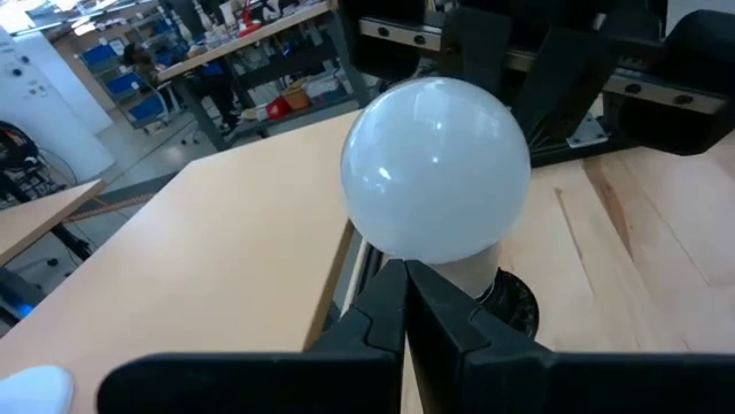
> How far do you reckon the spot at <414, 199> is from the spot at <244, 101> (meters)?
3.043 meters.
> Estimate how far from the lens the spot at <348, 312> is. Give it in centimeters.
7.1 centimeters.
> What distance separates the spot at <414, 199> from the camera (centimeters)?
13.0 centimeters.
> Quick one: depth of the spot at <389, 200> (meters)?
0.132 meters.
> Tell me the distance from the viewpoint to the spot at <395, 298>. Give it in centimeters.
7.8 centimeters.
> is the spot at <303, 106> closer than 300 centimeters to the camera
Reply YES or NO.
YES.
